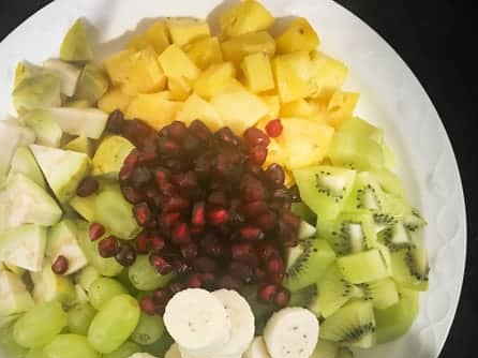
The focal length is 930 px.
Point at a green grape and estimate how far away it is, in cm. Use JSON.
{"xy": [114, 323], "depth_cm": 39.4}
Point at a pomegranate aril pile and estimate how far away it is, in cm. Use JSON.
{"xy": [206, 209], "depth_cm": 40.6}
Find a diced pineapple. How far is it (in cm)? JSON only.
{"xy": [239, 109], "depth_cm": 41.6}
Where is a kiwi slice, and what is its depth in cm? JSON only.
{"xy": [325, 188], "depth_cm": 40.8}
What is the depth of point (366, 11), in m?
0.469
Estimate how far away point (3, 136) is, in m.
0.423
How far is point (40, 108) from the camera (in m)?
0.428
